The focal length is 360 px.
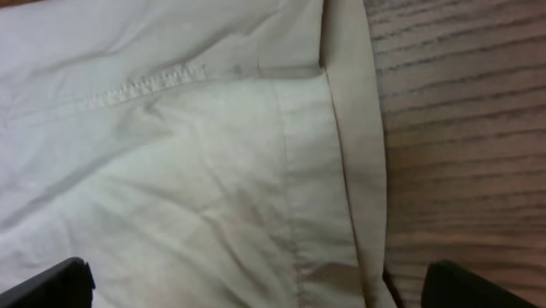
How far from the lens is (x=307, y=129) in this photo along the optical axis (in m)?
0.187

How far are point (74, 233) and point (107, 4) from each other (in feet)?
0.492

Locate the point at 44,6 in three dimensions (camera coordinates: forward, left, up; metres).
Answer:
(0.224, 0.150, 0.097)

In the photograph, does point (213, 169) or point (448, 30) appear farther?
point (213, 169)

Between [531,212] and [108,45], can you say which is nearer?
[531,212]

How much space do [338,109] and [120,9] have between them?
144 millimetres

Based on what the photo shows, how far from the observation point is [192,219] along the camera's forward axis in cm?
20.9

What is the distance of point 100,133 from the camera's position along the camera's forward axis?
8.70 inches

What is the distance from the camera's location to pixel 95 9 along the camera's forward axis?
215 mm

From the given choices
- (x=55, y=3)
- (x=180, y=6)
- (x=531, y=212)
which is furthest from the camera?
(x=55, y=3)

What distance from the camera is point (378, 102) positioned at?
0.177 metres

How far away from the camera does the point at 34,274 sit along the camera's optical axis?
24.5cm

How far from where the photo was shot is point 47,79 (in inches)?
9.00

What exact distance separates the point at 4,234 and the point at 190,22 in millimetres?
206

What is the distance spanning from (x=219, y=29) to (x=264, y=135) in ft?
0.211

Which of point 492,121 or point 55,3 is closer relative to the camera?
point 492,121

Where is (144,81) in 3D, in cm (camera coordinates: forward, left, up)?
(21.0, 7.7, 4.3)

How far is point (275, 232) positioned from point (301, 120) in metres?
0.063

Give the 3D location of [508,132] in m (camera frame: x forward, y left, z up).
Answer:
(0.164, -0.106, 0.010)

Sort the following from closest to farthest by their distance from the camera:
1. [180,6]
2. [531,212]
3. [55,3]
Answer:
[531,212]
[180,6]
[55,3]

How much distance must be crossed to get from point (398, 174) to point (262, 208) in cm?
7.3

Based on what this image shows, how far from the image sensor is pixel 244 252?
0.202 metres

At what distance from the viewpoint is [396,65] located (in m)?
0.174
